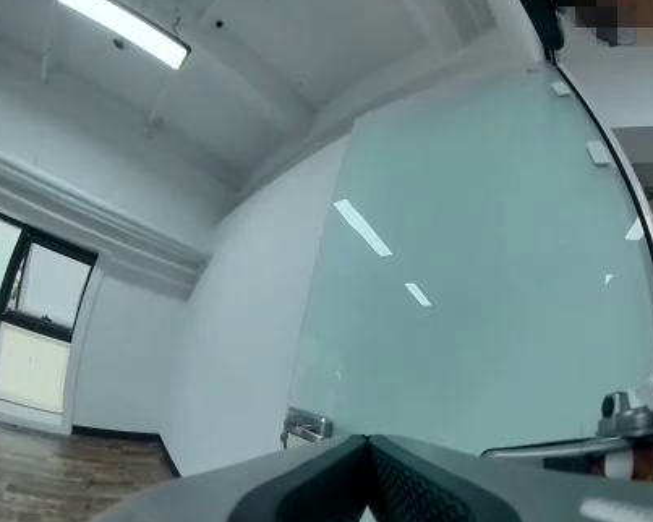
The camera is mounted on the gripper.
What's the z-distance of point (x=243, y=240) from the camera in meters?
Answer: 1.79 metres
Now find how far point (x=449, y=86) is from point (x=444, y=119). I need it in meters.
Answer: 0.22 metres
I'm wondering how far point (x=169, y=166) is from point (x=243, y=240). I need it in meters.
Answer: 1.57 metres
Who's closer to the camera, point (x=444, y=119) or point (x=169, y=166)?
Answer: Point (x=444, y=119)
How far back from the lens is point (x=269, y=240) in meters?
Answer: 1.44 metres
Give me the direct distance from point (x=247, y=292) to point (x=269, y=240). I need it in meters.
Answer: 0.33 metres
Let me know the depth of point (x=247, y=292). I need it in meters.
Answer: 1.38 metres
Point (x=247, y=326) is how far from the camera in meters?
Answer: 1.22 metres
